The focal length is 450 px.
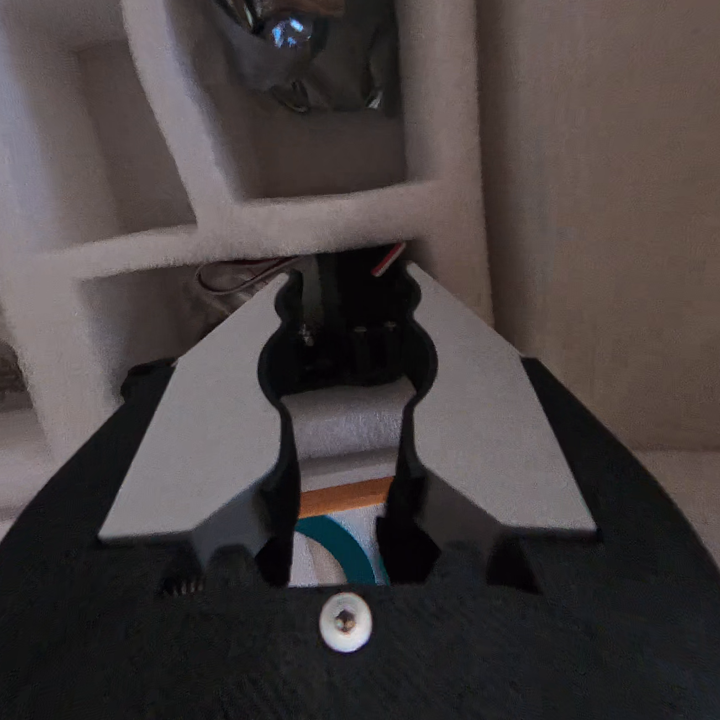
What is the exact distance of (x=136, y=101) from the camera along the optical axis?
0.544 ft

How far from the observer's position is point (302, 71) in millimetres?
123

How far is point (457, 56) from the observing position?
0.110m

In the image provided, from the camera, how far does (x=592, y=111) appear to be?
4.24 inches

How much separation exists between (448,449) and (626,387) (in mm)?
83

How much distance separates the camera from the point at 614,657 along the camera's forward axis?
5.2 centimetres

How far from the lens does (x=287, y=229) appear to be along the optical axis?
0.420 feet

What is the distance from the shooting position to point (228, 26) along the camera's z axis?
108mm

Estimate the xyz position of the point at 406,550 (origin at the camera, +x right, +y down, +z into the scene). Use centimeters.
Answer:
(2.4, 9.7, 24.8)

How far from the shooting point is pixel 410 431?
0.081 m

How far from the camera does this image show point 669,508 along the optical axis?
0.070 meters

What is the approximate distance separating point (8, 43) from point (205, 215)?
82mm

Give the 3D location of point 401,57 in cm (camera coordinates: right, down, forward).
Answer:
(1.4, -10.4, 14.1)

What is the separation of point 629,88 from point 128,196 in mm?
180

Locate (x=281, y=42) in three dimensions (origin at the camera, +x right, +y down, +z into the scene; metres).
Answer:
(-0.021, -0.086, 0.110)
